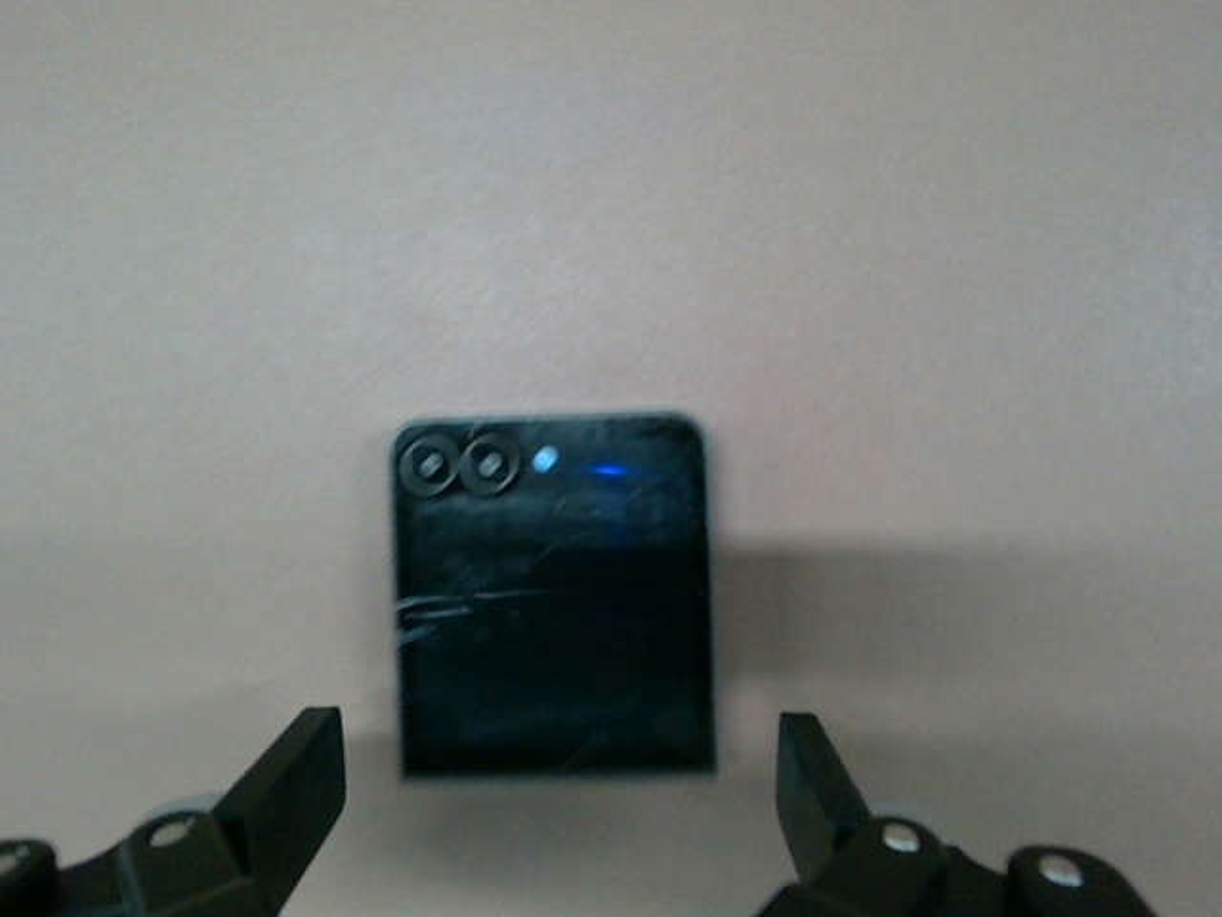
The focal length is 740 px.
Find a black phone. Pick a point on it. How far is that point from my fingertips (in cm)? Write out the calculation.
Where the fingertips would meet: pixel (567, 730), depth: about 16.4 cm
Black phone: pixel (554, 616), depth: about 16.8 cm
Ahead = object depth - fingertip depth = 16.8 - 16.4 = 0.4 cm
Right of the fingertips: about -0.3 cm
Down from the fingertips: about -2.5 cm
Total distance = sqrt(ahead^2 + right^2 + down^2) = sqrt(0.4^2 + (-0.3)^2 + (-2.5)^2) = 2.5 cm
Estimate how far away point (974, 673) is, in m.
0.18
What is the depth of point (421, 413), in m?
0.18
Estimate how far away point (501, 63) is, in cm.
17.8
